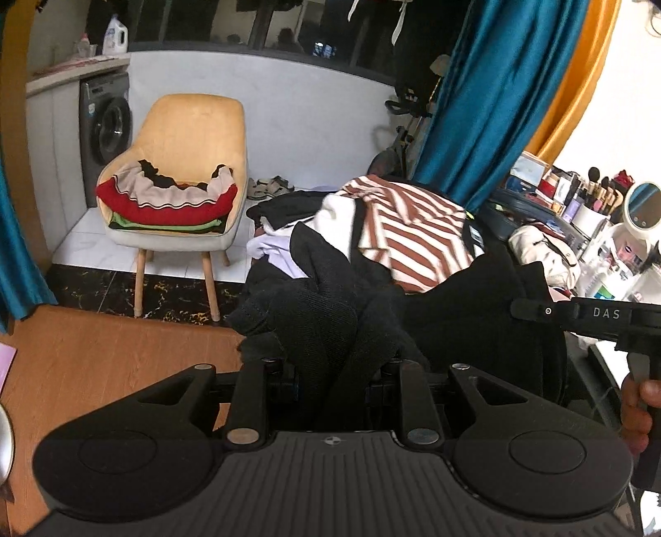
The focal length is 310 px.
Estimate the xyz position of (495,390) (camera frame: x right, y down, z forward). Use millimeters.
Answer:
(48, 35, 77)

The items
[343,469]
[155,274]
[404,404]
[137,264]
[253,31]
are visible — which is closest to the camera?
[343,469]

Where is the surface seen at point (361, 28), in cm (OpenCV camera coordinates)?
(21.0, -179.4, 172.5)

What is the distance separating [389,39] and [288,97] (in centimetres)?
89.6

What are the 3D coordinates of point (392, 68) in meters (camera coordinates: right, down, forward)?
(0.454, -1.560, 1.943)

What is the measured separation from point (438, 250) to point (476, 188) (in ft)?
1.624

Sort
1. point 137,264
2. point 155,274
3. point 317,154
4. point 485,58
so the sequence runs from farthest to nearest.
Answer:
point 317,154 > point 155,274 > point 137,264 > point 485,58

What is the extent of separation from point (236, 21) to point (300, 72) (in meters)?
0.659

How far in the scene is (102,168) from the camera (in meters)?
1.493

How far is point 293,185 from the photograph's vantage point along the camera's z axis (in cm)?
236.8

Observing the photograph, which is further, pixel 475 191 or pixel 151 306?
pixel 151 306

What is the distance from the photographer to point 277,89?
1.905 meters

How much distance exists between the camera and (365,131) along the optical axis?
221.8 cm

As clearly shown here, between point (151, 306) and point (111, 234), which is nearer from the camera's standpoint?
point (111, 234)

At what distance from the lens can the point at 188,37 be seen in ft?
5.085

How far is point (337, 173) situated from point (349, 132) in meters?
0.357

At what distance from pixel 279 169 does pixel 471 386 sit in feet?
7.949

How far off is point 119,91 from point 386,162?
200.1 centimetres

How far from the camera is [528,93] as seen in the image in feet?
2.148

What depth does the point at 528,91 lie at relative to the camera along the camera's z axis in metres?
0.650

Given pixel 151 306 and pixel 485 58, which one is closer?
pixel 485 58

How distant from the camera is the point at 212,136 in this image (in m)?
1.085

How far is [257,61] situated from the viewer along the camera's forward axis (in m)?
1.747
